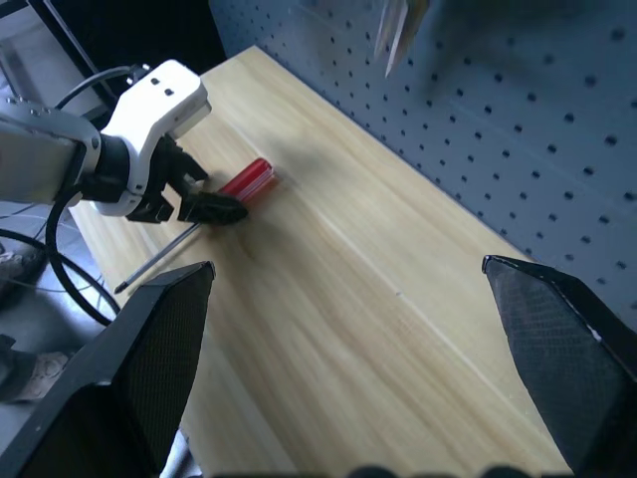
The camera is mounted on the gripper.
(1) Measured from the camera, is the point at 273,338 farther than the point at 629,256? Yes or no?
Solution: yes
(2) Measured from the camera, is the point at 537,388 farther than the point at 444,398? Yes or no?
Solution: no
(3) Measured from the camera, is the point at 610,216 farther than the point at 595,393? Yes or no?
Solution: yes
